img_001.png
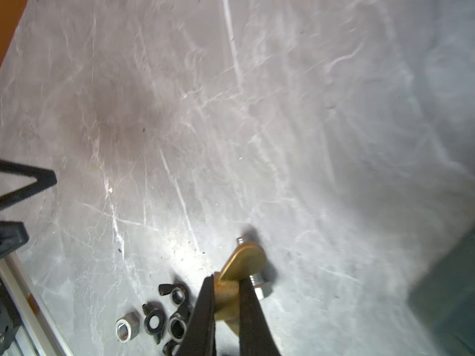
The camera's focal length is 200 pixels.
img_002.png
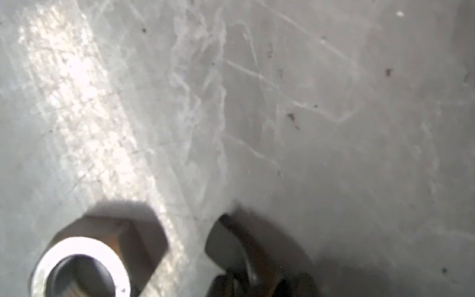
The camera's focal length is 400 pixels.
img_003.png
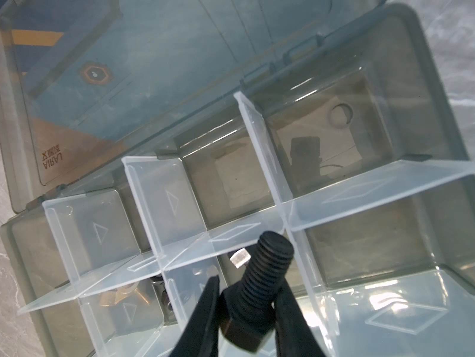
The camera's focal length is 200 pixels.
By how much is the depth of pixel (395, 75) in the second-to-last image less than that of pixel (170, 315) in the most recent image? 3.7 inches
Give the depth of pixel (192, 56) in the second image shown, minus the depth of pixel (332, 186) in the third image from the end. -3.1 inches
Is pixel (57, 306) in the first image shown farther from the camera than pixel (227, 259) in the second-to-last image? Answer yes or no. Yes
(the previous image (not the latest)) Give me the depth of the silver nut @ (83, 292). About 4.4 inches
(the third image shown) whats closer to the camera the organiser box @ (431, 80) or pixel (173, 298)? The organiser box @ (431, 80)
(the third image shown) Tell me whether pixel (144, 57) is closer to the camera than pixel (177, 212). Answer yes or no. No
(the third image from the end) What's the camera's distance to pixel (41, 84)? About 12.8 inches
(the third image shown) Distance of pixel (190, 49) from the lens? About 6.0 inches
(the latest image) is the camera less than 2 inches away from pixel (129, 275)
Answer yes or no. No
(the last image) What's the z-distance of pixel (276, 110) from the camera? About 5.4 inches
